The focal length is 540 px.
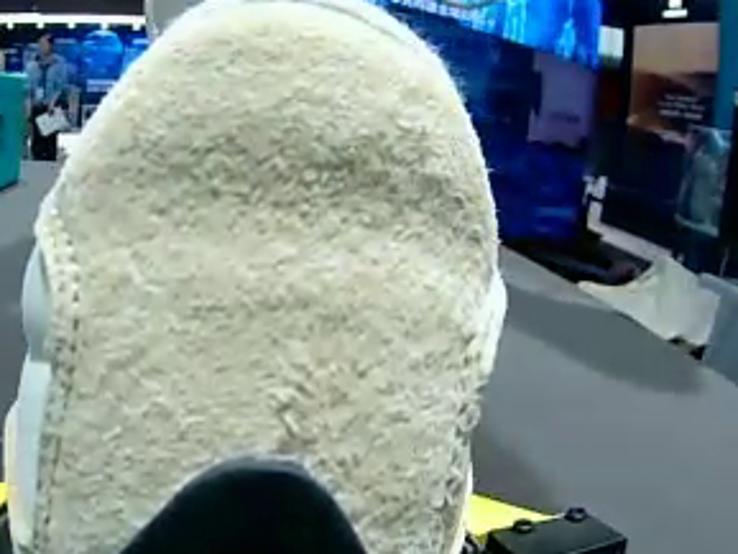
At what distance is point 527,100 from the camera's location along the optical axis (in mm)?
2684

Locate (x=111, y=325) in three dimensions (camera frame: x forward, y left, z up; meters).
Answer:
(0.059, 0.030, -0.006)

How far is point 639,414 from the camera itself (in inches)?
10.05

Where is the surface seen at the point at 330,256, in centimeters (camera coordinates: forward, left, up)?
(6.6, 0.5, 0.3)

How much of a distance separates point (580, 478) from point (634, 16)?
6.232 m

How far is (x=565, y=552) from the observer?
2.88 inches

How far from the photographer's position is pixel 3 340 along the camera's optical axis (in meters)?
0.201

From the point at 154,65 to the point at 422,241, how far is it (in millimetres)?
43

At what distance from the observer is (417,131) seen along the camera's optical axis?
0.072 meters

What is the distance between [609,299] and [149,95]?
2.200 meters

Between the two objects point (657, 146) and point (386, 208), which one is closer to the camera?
point (386, 208)

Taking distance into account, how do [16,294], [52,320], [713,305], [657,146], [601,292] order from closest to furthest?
[52,320] → [16,294] → [713,305] → [601,292] → [657,146]

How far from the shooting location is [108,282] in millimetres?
59

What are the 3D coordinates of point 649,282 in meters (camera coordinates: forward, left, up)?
(1.978, -1.148, -0.010)

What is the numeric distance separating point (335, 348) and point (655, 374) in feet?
1.064

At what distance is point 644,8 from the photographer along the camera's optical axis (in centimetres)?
480.3

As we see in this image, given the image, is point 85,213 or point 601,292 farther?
point 601,292

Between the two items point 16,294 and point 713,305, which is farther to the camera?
point 713,305

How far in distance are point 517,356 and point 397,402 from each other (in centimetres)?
25.4

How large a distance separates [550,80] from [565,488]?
115.25 inches

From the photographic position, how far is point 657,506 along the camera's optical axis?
0.177m

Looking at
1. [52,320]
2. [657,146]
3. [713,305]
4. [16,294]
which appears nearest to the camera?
[52,320]

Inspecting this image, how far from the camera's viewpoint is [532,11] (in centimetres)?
256.2
